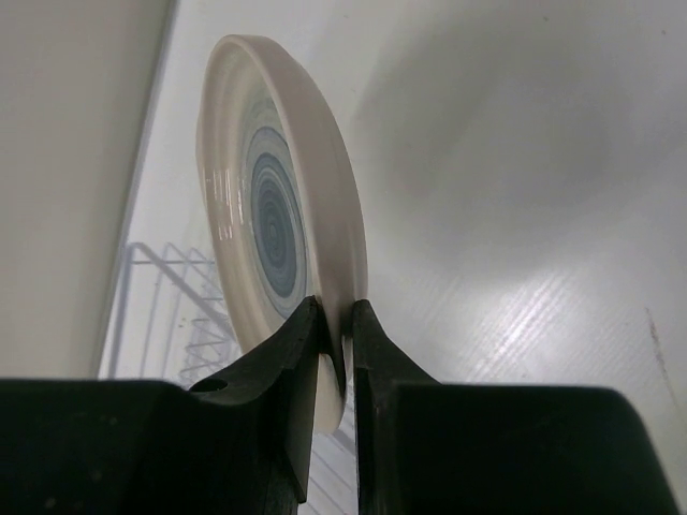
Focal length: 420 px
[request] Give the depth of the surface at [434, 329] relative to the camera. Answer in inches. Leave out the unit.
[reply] 14.0
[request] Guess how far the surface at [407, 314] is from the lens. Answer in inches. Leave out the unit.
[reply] 14.6
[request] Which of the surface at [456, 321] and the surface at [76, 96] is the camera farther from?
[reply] surface at [76, 96]
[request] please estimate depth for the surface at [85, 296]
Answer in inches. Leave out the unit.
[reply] 29.1
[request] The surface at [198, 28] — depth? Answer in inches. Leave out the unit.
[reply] 20.1
